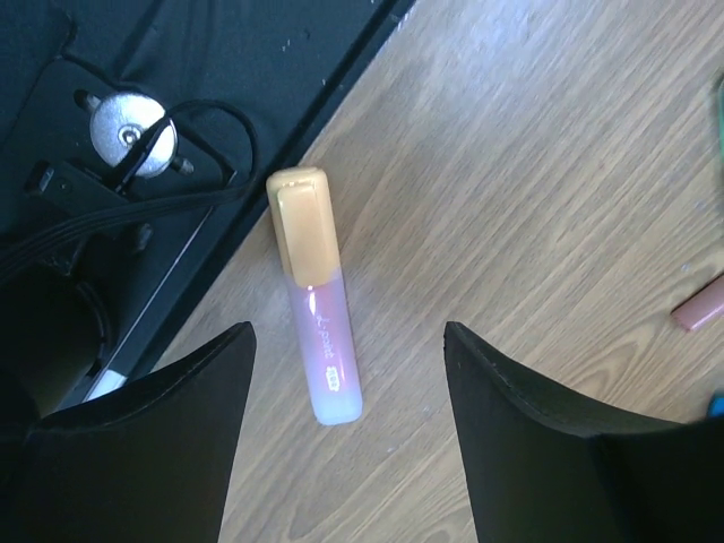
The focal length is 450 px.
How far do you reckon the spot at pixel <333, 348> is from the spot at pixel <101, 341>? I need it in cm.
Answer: 9.4cm
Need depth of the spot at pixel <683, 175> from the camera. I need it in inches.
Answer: 7.7in
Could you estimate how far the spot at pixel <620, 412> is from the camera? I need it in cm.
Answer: 7.4cm
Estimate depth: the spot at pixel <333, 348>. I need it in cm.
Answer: 19.4cm
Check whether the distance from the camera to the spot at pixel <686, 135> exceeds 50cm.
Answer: no
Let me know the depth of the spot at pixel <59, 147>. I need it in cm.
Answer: 16.3cm
